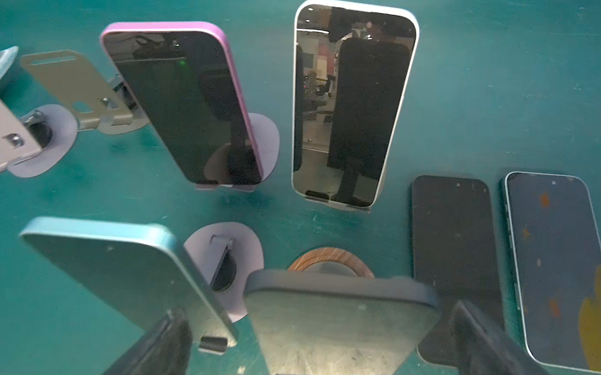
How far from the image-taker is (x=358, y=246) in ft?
0.91

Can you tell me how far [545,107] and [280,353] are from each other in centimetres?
34.1

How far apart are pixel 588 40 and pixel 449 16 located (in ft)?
0.52

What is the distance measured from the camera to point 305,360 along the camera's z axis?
0.17 meters

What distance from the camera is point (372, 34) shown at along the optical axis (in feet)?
0.51

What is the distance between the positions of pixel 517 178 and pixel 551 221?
4.3 centimetres

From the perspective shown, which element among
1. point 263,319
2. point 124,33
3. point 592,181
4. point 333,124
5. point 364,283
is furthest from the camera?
point 592,181

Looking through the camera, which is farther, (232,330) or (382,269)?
(382,269)

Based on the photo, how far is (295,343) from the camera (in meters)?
0.15

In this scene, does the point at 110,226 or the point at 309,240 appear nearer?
the point at 110,226

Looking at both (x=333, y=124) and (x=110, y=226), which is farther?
(x=333, y=124)

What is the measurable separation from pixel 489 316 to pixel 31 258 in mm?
424

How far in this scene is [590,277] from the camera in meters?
0.24

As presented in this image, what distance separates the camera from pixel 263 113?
329mm

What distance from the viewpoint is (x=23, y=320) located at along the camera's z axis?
293 millimetres

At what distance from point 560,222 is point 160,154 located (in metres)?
0.40

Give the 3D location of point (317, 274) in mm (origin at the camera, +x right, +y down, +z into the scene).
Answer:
(6, 28, 106)

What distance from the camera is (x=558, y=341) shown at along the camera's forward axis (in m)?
0.23

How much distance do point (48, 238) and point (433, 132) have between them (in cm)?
30.9

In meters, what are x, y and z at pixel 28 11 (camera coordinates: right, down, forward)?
(-0.398, -0.241, 0.422)

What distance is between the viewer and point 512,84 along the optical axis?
0.30 metres

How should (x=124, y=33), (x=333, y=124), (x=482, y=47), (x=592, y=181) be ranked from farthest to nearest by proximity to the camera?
1. (x=482, y=47)
2. (x=592, y=181)
3. (x=333, y=124)
4. (x=124, y=33)

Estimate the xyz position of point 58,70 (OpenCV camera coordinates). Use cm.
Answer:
(-21.9, -10.0, 26.7)
